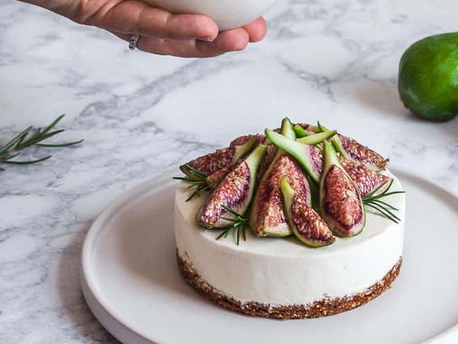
The distance from the camera to the fig slice seen at <339, 197> is 0.82 m.
The depth of the green fig seen at <441, 72> is 1.01 m.
The camera sees pixel <216, 134> at a depth of 1.03 m.
